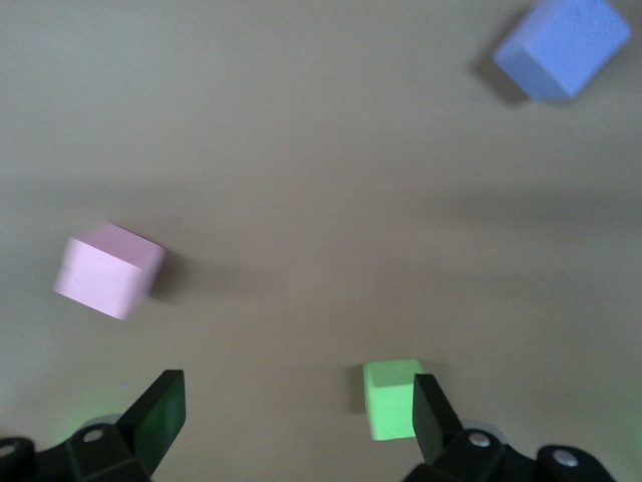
The green block at (388, 381) remains still. In the picture, must the light purple-blue block at (110, 263) travel down or up to get to it?
=> down
relative to the green block at (388, 381), is the light purple-blue block at (110, 263) left or right in the picture?
=> left
Assess: does a 10 cm forward motion of the gripper take the fingertips past the green block at (388, 381)?
=> no
